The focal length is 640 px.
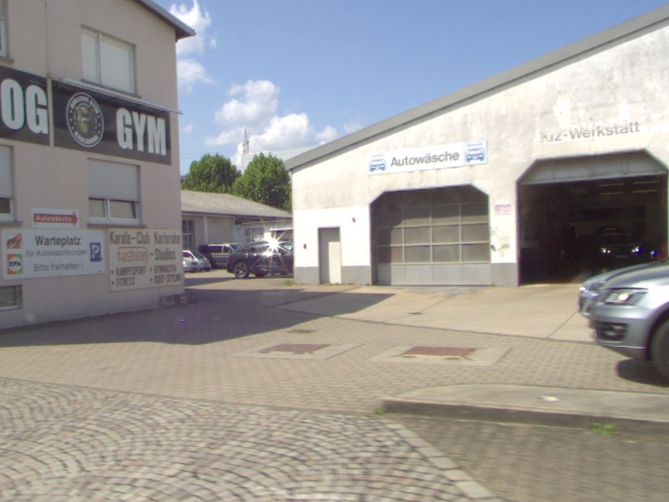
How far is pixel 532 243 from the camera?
2677 cm

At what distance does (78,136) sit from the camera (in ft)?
46.0

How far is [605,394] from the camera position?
5.73 meters

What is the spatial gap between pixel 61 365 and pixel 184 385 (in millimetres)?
2345

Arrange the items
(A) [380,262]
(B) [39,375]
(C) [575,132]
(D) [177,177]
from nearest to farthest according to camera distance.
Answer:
(B) [39,375] < (D) [177,177] < (C) [575,132] < (A) [380,262]

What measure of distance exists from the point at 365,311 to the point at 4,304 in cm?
822

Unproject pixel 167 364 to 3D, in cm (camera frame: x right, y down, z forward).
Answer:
(-221, 144, 826)

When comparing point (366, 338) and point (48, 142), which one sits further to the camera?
point (48, 142)

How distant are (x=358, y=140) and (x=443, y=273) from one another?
5371mm

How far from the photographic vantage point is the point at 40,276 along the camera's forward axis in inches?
506

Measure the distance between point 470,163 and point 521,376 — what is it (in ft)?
51.0

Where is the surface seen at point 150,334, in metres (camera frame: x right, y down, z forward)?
(-3.37, 1.47, 11.40)

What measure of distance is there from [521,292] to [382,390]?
538 inches

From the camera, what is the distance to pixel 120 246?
15231mm

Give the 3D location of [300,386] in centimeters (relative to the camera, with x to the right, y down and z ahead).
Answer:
(-37, 138, 680)

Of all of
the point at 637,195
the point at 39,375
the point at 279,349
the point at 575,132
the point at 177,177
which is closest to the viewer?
the point at 39,375

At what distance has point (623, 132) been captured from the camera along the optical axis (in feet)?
67.0

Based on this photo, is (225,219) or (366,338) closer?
(366,338)

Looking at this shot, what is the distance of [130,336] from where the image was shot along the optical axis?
11021 mm

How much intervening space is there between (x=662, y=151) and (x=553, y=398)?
16.7 metres

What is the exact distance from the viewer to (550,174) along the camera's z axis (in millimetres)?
21648

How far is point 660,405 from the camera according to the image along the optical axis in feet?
17.5

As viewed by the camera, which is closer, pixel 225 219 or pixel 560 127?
pixel 560 127
